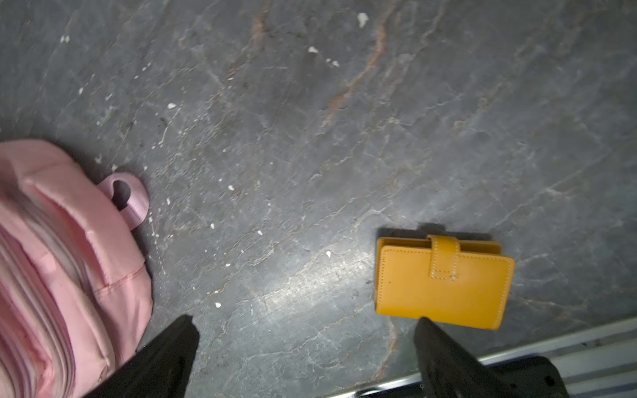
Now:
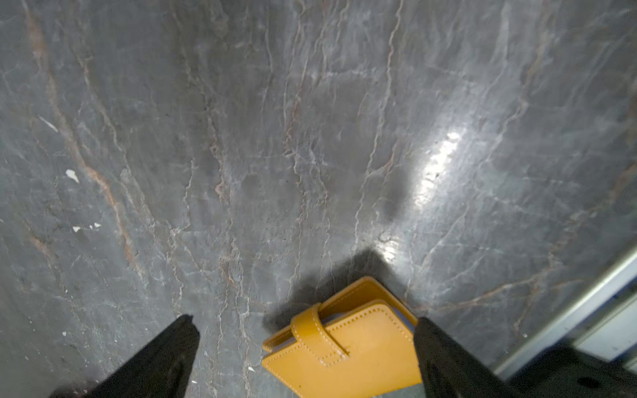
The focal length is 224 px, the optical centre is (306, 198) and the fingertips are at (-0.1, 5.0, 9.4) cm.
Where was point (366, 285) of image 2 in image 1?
[495, 247]
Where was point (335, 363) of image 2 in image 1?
[440, 279]
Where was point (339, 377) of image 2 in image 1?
[428, 291]
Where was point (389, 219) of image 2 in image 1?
[532, 222]
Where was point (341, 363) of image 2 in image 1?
[443, 281]
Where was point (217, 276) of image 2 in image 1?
[387, 172]
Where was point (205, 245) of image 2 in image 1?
[405, 146]
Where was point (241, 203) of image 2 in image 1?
[461, 143]
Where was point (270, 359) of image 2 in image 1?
[393, 249]
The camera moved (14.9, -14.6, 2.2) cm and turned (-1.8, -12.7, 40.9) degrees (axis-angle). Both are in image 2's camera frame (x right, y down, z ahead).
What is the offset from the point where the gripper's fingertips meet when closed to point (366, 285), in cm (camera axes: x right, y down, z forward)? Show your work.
Match in image 1: (495, 247)
Lens distortion: small
Corrected for the turn = (495, 247) rotated by (1.8, 12.7, -40.9) degrees = (577, 60)
Parallax in y = 60 − 285 = -225 px
Pixels from centre = 60 − 198 = -138 px
Depth = (focal length × move down − pixels from centre × move ahead) / parallax = (224 × (-14.6) − (-138) × 2.2) / (-225) = (-3270.4 − (-303.6)) / (-225) = -2966.8 / (-225) = 13.2 cm
Right of the camera ≈ 3.6 cm
Down from the camera ≈ 4.8 cm
Offset = (right, down, depth) − fingertips = (3.6, 4.8, 13.2) − (-0.1, 5.0, 9.4) = (3.7, -0.2, 3.8) cm
Between the fingers? no
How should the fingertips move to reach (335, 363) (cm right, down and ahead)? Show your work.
Match in image 1: (440, 279)
Lens distortion: small
Corrected for the turn = (440, 279) rotated by (1.8, 12.7, -40.9) degrees = (539, 140)
Parallax in y = 140 − 363 = -223 px
Pixels from centre = 140 − 198 = -58 px
Depth = (focal length × move down − pixels from centre × move ahead) / parallax = (224 × (-14.6) − (-58) × 2.2) / (-223) = (-3270.4 − (-127.6)) / (-223) = -3142.8 / (-223) = 14.1 cm
Right of the camera ≈ 1.9 cm
Down from the camera ≈ 9.8 cm
Offset = (right, down, depth) − fingertips = (1.9, 9.8, 14.1) − (-0.1, 5.0, 9.4) = (2.0, 4.8, 4.7) cm
Between the fingers? no
